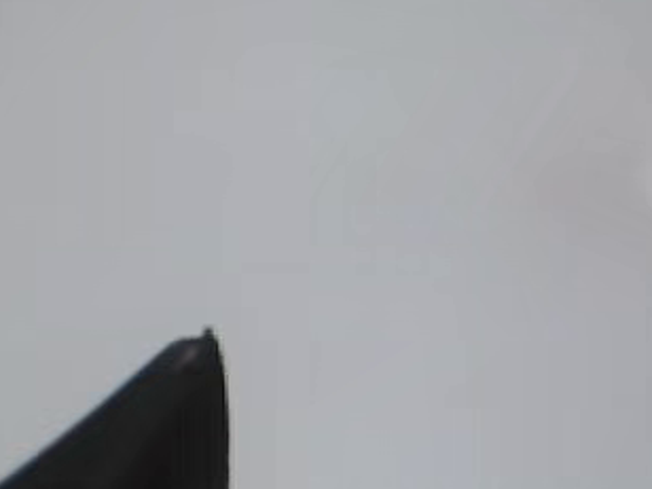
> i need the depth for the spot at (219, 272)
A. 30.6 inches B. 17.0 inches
B. 17.0 inches
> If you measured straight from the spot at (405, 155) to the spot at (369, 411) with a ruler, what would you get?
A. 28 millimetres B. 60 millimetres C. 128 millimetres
C. 128 millimetres
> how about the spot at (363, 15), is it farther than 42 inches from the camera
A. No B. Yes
A. No
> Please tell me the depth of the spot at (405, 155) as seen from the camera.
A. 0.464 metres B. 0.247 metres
A. 0.464 metres
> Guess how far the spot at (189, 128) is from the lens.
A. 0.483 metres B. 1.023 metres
A. 0.483 metres
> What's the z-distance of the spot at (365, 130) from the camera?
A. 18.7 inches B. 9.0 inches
A. 18.7 inches
